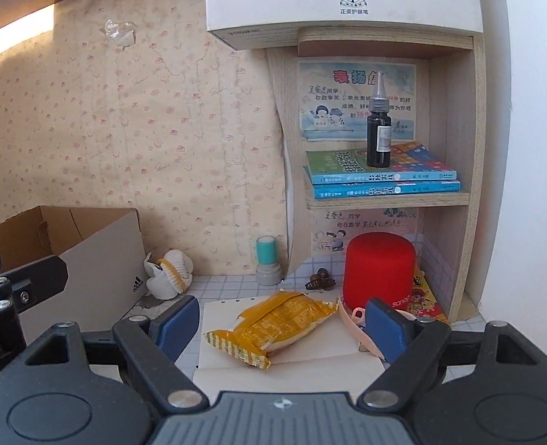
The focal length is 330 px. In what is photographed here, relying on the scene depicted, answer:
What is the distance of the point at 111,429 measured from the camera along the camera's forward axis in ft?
0.144

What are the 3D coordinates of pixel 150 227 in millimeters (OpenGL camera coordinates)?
(-176, -7, -456)

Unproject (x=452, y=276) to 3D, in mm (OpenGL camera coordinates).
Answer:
(192, -58, -318)

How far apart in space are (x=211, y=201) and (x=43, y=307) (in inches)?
9.91

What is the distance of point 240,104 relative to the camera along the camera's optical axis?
15.13 inches

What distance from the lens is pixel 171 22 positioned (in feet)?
1.148

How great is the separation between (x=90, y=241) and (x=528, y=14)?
0.504 meters

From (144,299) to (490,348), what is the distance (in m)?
0.428

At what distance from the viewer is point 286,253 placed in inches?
17.85

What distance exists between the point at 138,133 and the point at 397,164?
32.4 cm

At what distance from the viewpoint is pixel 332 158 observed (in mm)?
343

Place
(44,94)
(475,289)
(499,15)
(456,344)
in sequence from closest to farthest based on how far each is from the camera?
(456,344), (499,15), (475,289), (44,94)

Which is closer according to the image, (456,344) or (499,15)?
(456,344)

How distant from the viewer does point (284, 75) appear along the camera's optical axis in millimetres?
354

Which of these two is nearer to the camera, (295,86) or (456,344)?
(456,344)

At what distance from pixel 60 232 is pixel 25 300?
0.430 meters

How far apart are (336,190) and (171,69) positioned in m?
0.262

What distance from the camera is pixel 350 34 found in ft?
0.772

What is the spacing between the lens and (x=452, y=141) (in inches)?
11.93

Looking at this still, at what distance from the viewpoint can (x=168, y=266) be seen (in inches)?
16.24

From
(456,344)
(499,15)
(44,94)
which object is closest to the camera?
(456,344)

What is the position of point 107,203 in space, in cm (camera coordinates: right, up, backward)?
(-24.4, 2.7, -44.6)
